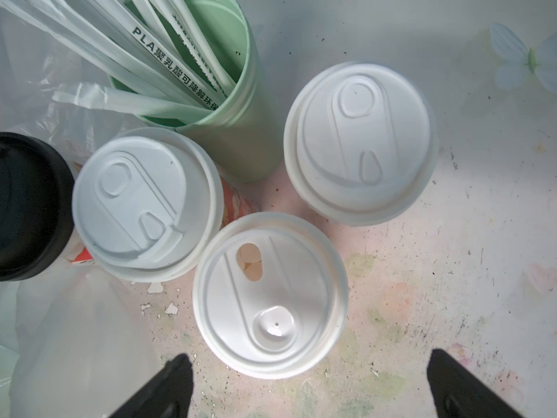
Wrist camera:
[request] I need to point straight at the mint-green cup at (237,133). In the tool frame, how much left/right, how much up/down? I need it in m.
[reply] Move 0.057 meters left and 0.061 meters up.
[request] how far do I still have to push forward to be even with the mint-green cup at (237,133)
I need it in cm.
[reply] 14.5 centimeters forward.
